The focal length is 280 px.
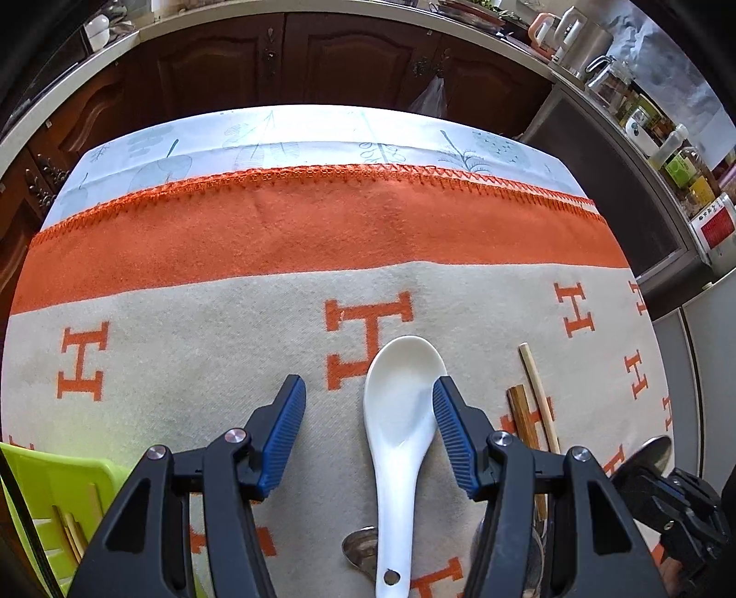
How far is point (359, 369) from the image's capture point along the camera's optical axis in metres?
0.133

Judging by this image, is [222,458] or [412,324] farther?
[412,324]

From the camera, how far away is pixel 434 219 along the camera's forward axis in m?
0.181

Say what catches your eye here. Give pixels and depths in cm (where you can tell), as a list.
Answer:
- white ceramic spoon (400, 442): 11.8 cm
- green slotted tray (51, 506)

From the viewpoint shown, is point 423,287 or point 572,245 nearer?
point 423,287

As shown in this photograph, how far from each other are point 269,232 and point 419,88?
69.5 cm

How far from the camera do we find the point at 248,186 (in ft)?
0.532

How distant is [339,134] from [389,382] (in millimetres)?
207

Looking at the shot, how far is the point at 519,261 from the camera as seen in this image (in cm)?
18.6

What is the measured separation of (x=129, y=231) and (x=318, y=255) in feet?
0.443

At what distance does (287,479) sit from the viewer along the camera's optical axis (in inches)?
4.17

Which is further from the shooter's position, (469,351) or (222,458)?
(469,351)

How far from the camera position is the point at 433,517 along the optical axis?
109mm

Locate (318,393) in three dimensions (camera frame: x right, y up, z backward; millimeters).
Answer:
(-22, -37, -125)

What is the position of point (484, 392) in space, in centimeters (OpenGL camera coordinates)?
(6.4, -4.4, -14.0)

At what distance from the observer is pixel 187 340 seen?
0.120 meters

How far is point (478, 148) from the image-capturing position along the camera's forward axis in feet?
0.828

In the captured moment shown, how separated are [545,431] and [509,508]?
124 mm
